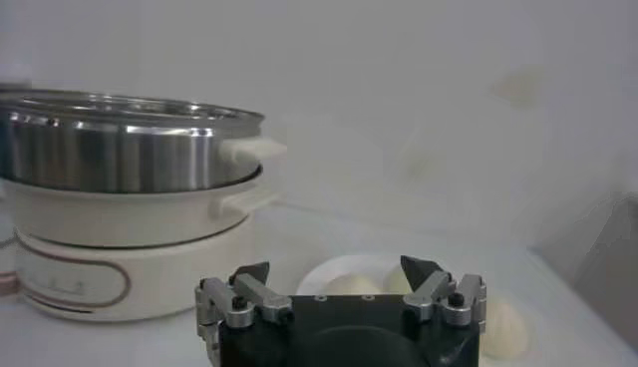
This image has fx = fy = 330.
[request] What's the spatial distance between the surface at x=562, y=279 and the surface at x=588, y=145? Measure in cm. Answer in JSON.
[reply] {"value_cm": 27}
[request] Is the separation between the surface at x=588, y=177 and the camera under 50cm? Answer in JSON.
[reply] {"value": false}
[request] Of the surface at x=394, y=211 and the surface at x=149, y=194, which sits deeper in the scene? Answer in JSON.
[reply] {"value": "surface at x=394, y=211"}
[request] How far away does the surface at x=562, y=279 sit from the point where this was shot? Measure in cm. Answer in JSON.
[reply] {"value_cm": 66}
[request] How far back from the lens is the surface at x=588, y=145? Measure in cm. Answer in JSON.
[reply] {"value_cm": 61}
